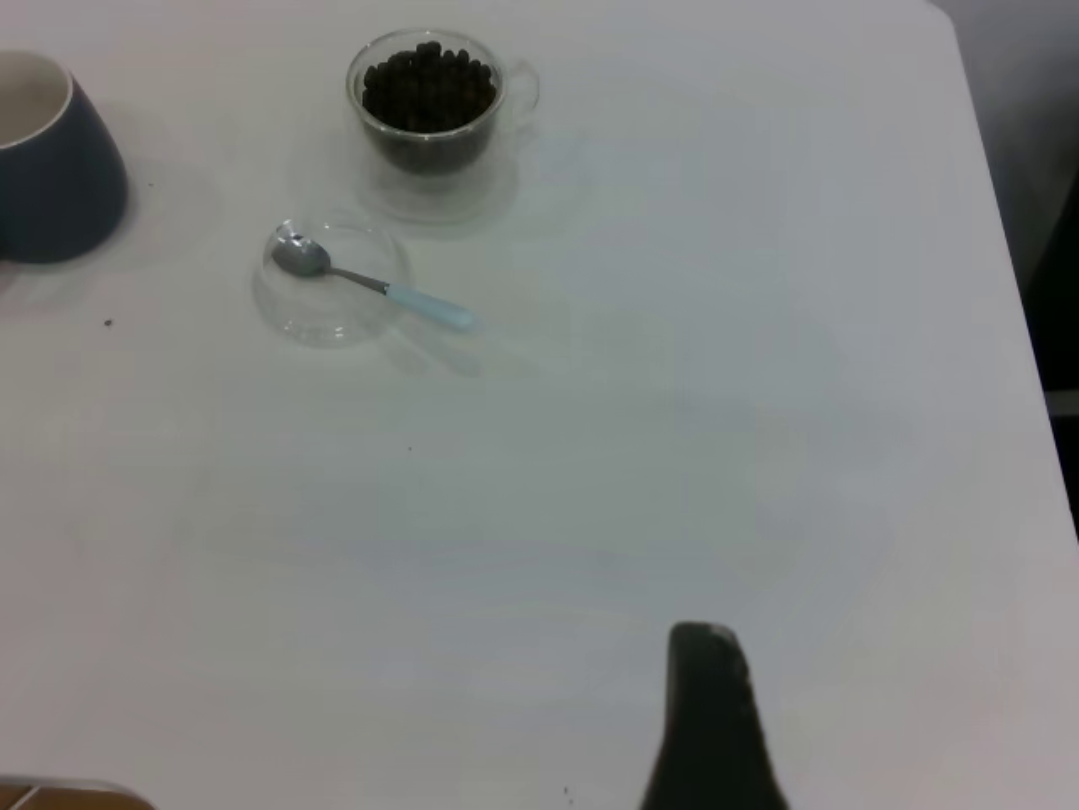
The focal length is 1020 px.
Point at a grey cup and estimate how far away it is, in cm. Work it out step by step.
Location: (51, 162)
Endpoints: (64, 68), (64, 260)
Size in pixels = 260 - 68 = 192 px
Real size: about 10.1 cm
Depth = focal length * real size / size in pixels = 1020 * 10.1 / 192 = 53.7 cm
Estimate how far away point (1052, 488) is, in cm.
52.3
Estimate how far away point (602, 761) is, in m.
0.447
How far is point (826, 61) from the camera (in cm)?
68.7
